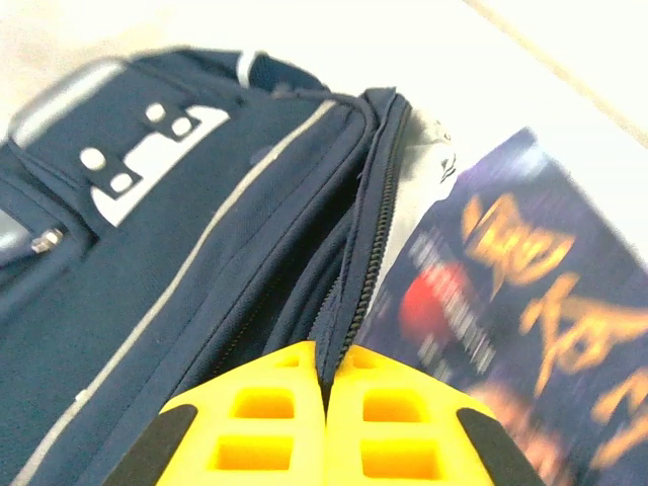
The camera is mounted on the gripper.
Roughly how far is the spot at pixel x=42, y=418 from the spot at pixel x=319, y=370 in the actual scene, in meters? 0.234 m
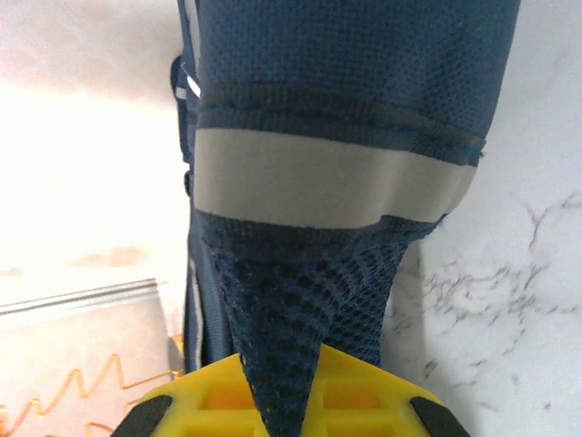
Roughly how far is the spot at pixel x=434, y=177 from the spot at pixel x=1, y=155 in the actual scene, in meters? 0.523 m
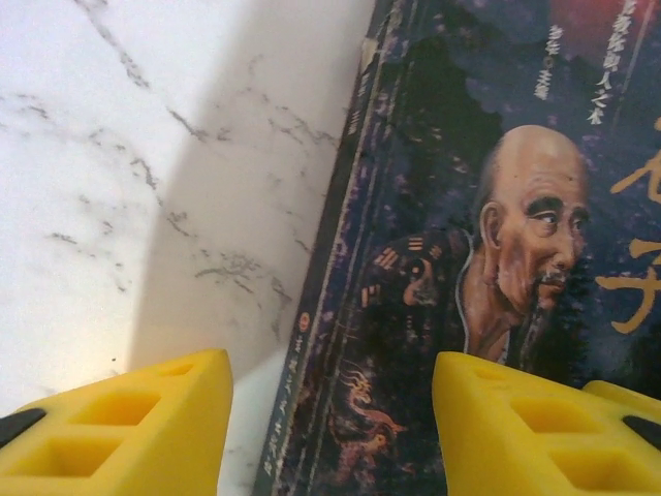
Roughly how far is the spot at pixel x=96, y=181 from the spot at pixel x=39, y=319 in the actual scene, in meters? 0.028 m
